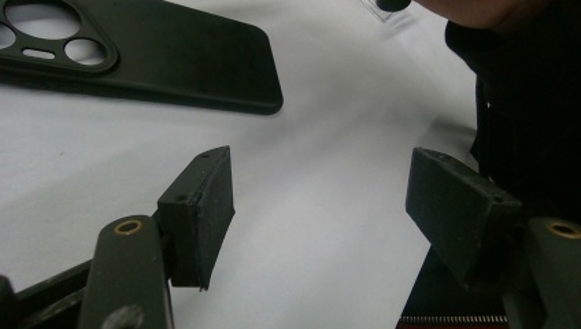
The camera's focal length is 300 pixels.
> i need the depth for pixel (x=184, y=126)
Depth: 6.7 in.
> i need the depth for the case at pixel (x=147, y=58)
Depth: 6.5 in.
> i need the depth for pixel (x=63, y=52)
Depth: 5.7 in.
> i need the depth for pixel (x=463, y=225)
Depth: 3.1 in.
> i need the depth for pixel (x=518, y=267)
Depth: 2.7 in.
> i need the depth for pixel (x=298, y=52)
Depth: 10.0 in.
